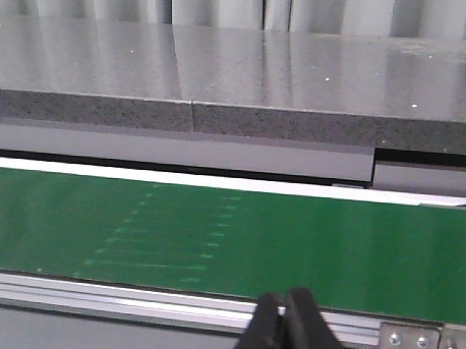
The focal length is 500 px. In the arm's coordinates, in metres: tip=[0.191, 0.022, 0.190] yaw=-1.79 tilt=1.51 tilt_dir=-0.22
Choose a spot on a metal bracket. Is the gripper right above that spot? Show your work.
Metal bracket: pixel (408, 346)
Where the gripper would land: below the picture
Offset right in the picture ~ 0.077 m
Offset up in the picture ~ 0.139 m
Picture right, in the arm's axes = (cos(yaw), sin(yaw)) = (cos(-1.79), sin(-1.79)) = (-0.217, -0.976)
Picture up, in the arm's axes = (-sin(yaw), cos(yaw)) = (0.976, -0.217)
Move = offset right * picture right + offset up * picture up = 0.077 * (-0.217, -0.976) + 0.139 * (0.976, -0.217) = (0.119, -0.105) m
New position = tip + move = (0.191, 0.022) + (0.119, -0.105) = (0.310, -0.083) m
Distance to move = sqrt(0.119**2 + (-0.105)**2) = 0.159 m
Lined up (within 0.02 m)? 0.159 >= 0.02, so no
